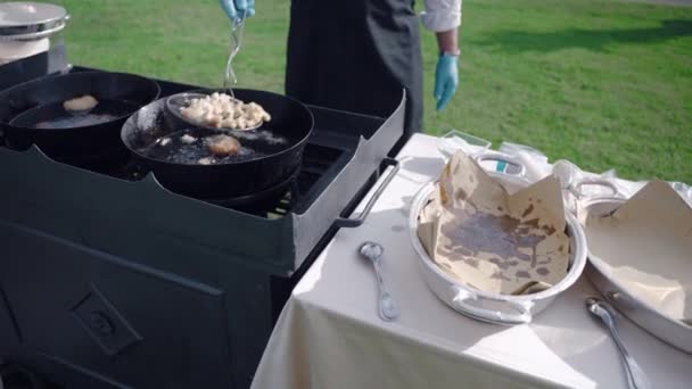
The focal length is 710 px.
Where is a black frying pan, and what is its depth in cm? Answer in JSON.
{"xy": [228, 168], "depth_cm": 145.7}
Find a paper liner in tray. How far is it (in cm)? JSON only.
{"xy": [495, 231], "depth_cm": 143.2}
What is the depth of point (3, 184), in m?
1.665
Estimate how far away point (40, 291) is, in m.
1.845
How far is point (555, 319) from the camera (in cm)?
131.8
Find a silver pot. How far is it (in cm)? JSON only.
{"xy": [493, 300], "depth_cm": 124.2}
